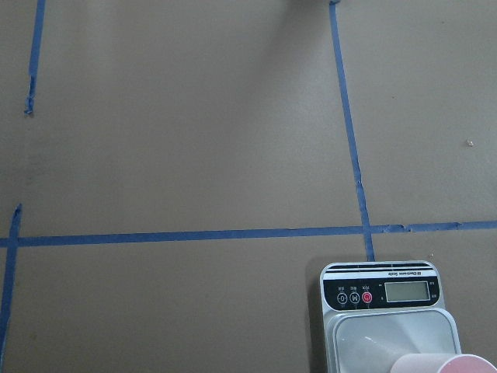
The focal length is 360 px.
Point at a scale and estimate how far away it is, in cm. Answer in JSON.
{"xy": [385, 314], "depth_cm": 39.2}
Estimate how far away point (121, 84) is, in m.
0.45
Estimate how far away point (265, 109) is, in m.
0.47
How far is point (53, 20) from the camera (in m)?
0.46
